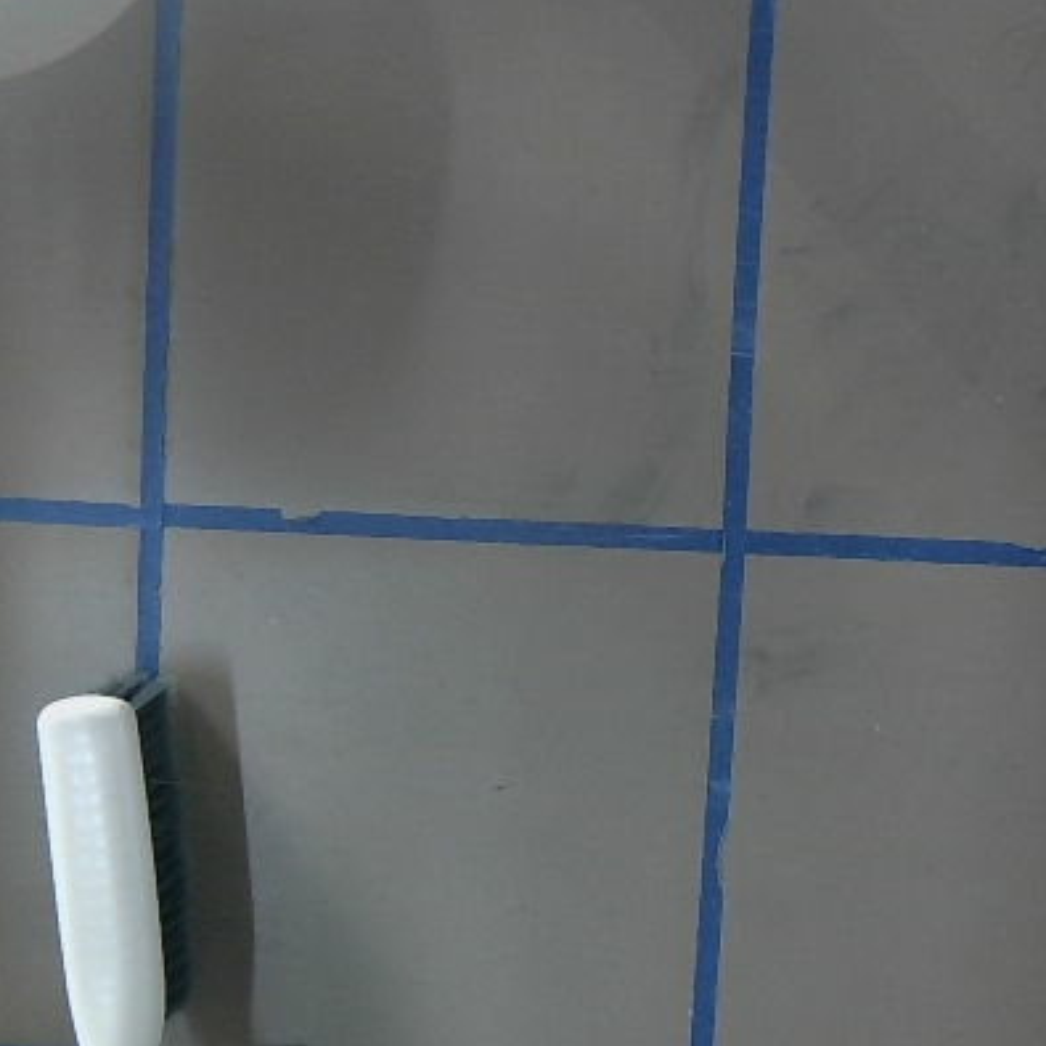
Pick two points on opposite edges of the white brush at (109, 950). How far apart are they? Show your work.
Real span ≈ 3.5 cm
Edge pixels: (64, 955), (159, 945)
Span in pixels = sqrt((159 - 64)^2 + (955 - 945)^2) = 96 px
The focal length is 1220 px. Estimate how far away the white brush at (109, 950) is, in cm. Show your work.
Distance = focal length * real span / span in pixels = 1220 * 3.5 / 96 = 44.5 cm
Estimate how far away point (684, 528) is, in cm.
51.0
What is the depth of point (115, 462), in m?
0.512
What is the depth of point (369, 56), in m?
0.497
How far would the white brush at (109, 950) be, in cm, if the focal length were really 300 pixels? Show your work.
Distance = focal length * real span / span in pixels = 300 * 3.5 / 96 = 10.9 cm
